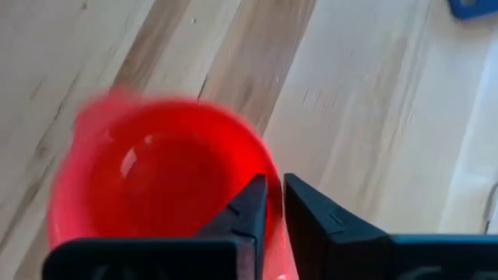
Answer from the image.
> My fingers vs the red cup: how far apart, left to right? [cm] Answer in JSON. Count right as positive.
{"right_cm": -5.3}
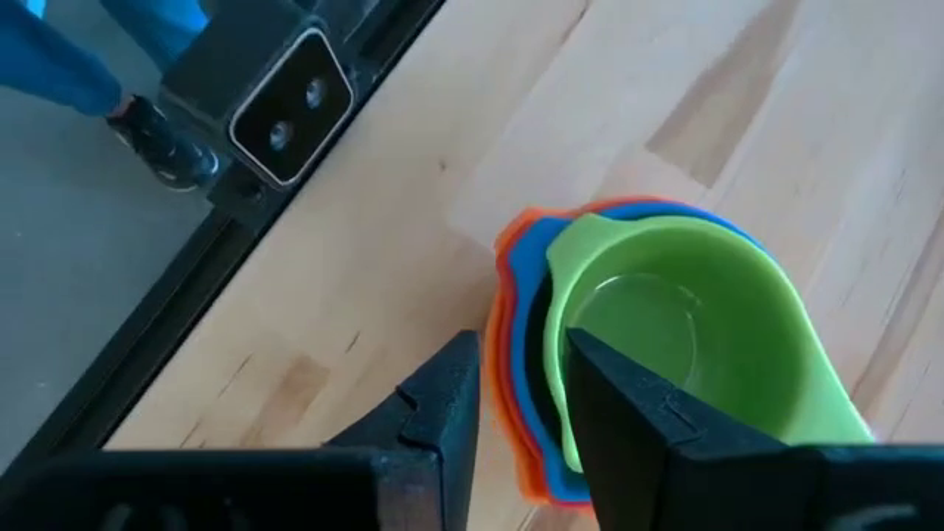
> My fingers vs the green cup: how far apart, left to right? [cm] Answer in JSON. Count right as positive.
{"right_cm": 4.5}
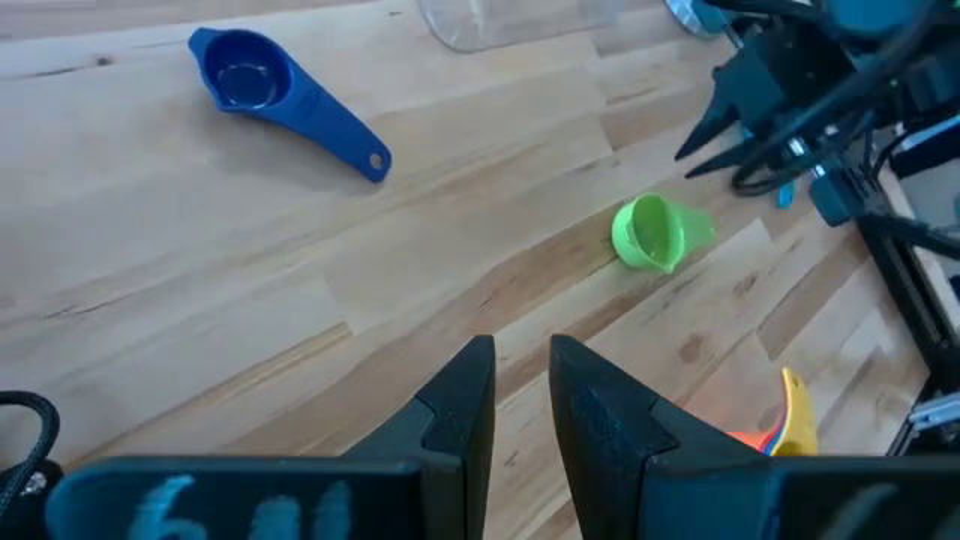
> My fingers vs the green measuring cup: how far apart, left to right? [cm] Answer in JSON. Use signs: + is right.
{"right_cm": 15.2}
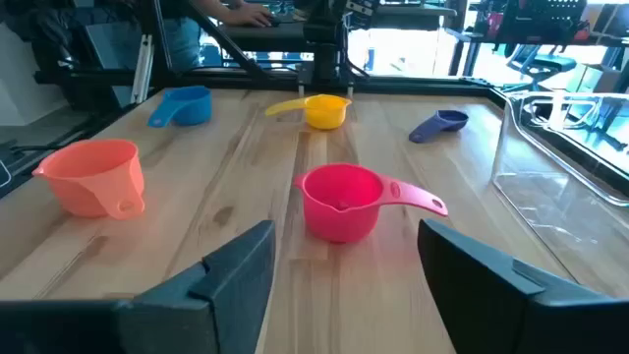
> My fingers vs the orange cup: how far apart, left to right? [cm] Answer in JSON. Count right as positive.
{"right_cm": -22.4}
